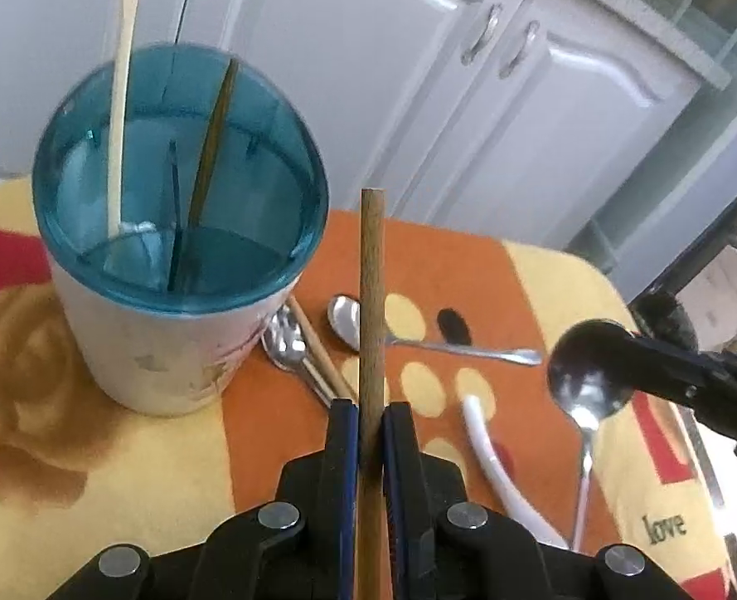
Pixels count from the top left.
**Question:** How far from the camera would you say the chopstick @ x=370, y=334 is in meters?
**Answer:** Approx. 0.125 meters.

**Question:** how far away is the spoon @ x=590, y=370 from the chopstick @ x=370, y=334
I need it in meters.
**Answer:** Approx. 0.111 meters.

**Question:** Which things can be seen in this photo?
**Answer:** A cup, spoons, wooden sticks, a patterned cloth, cabinets and a gripper

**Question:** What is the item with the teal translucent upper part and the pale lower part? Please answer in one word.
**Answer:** Cup

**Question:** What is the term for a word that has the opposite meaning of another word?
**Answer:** A word with the opposite meaning of another is called an antonym.

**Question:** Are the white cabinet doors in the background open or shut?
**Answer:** The white cabinet doors are shut.

